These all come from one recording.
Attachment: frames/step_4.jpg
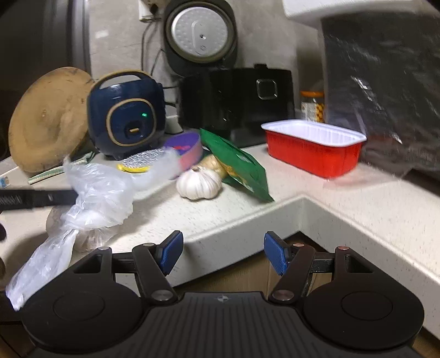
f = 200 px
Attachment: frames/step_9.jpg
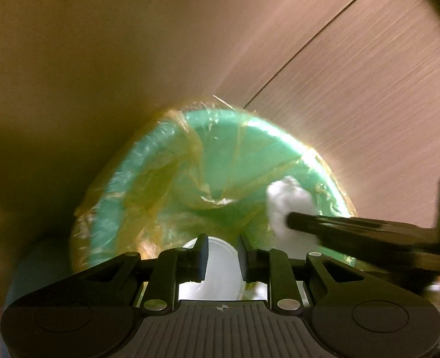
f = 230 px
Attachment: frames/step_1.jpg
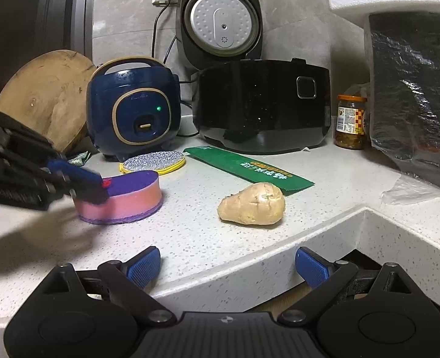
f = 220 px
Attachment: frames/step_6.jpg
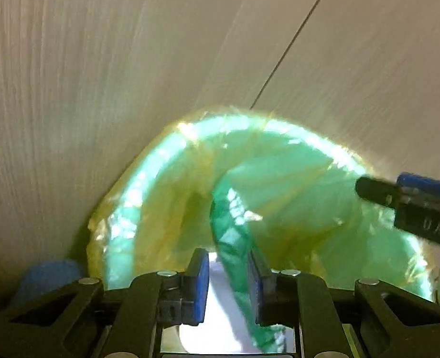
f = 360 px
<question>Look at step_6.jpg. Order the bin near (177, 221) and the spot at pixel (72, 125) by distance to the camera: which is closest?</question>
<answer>Of the bin near (177, 221) and the spot at pixel (72, 125), the lower depth value goes to the spot at pixel (72, 125).</answer>
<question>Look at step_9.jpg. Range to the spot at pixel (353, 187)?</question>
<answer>In camera coordinates, the spot at pixel (353, 187) has a depth of 31.9 cm.</answer>
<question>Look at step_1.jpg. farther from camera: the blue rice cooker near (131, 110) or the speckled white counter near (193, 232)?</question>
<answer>Between the blue rice cooker near (131, 110) and the speckled white counter near (193, 232), the one lying at greater depth is the blue rice cooker.</answer>
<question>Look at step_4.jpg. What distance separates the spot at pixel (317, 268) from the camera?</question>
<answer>The camera is separated from the spot at pixel (317, 268) by 8.1 cm.</answer>
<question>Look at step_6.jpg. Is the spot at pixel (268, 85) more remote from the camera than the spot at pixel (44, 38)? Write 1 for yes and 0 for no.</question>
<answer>1</answer>
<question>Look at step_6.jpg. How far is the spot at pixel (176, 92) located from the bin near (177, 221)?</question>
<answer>A string stretched from the spot at pixel (176, 92) to the bin near (177, 221) would measure 12.1 cm.</answer>
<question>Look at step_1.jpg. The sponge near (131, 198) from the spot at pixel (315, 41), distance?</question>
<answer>Straight-line distance, the sponge near (131, 198) to the spot at pixel (315, 41): 60.3 cm.</answer>
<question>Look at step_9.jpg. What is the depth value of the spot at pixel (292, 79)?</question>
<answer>The spot at pixel (292, 79) has a depth from the camera of 27.5 cm.</answer>
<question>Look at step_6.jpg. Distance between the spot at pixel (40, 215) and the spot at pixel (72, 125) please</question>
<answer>The spot at pixel (72, 125) lies at a distance from the spot at pixel (40, 215) of about 7.3 cm.</answer>
